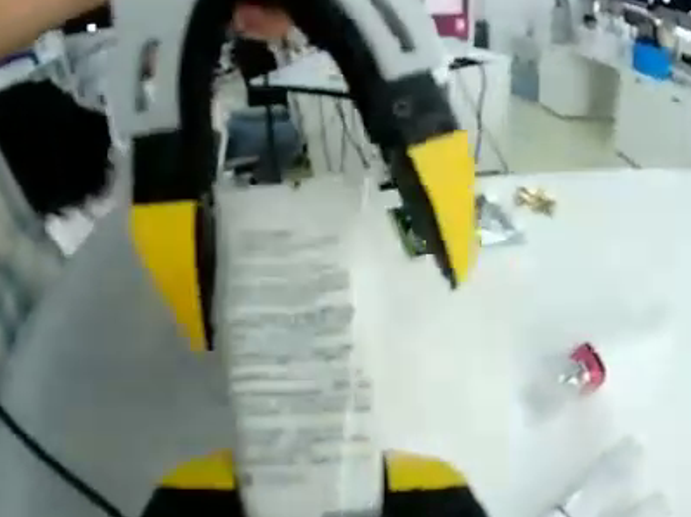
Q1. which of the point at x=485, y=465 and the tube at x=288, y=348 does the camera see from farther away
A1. the point at x=485, y=465

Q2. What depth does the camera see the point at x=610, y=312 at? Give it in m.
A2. 0.297 metres

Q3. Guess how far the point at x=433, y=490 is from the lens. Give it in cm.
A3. 7.4 centimetres

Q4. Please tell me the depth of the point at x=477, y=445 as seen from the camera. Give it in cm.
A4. 22.5 centimetres

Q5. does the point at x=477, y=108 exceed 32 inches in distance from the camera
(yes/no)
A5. yes

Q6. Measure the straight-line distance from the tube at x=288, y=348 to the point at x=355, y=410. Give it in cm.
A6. 2.1 centimetres

